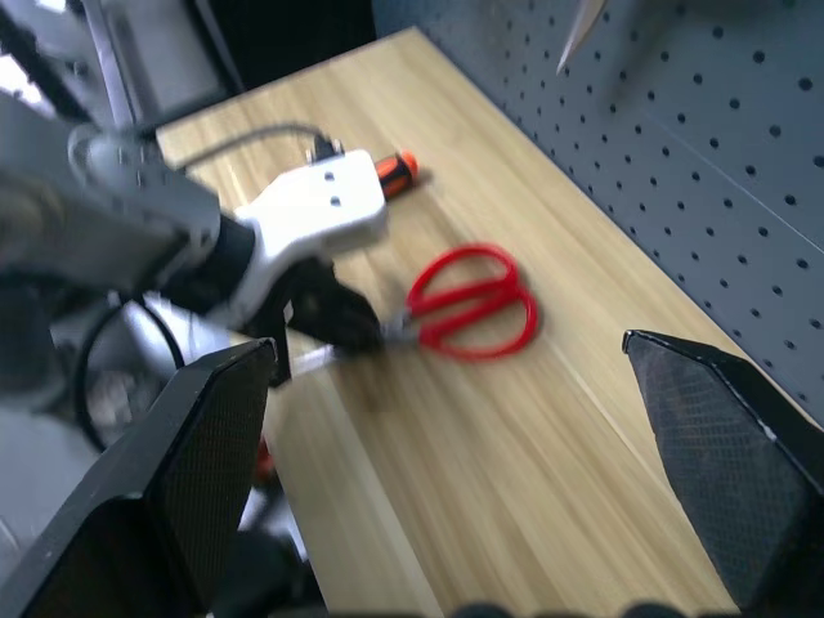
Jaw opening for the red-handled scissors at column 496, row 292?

Roughly 89 mm.

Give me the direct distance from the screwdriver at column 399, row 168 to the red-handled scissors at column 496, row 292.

Roughly 134 mm.

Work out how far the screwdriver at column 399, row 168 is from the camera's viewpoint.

Roughly 409 mm.

